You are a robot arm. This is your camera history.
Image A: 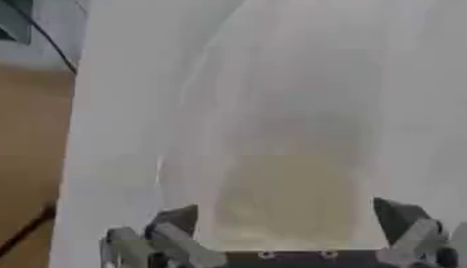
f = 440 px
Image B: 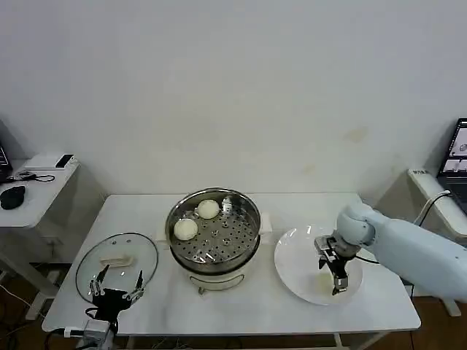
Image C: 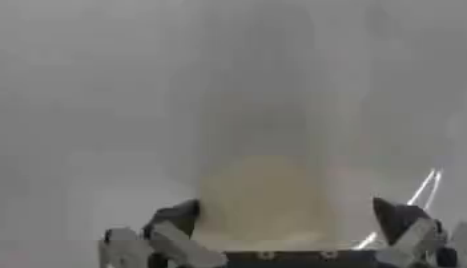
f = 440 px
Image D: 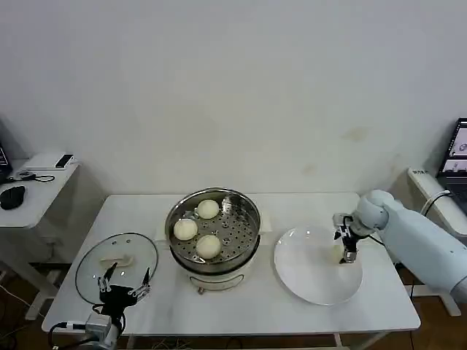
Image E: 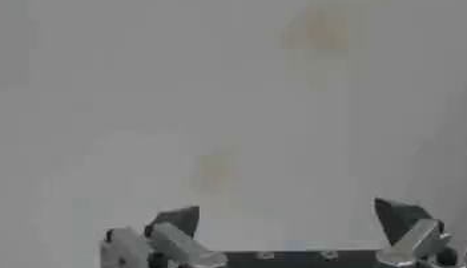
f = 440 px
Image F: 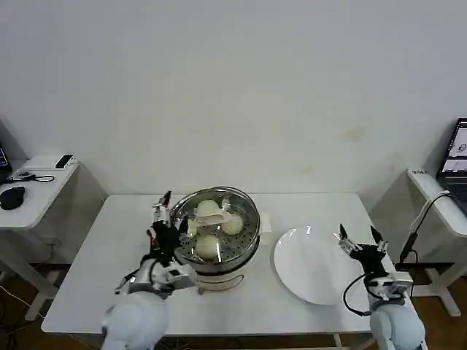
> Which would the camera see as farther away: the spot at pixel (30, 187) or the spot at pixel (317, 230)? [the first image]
the spot at pixel (30, 187)
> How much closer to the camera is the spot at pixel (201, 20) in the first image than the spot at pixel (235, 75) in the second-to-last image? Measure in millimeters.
312 millimetres
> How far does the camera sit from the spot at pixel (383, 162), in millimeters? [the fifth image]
591 millimetres
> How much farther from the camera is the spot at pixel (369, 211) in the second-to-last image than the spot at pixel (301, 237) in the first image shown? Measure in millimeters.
347 millimetres
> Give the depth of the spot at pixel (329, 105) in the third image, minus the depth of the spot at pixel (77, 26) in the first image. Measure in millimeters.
-530 millimetres
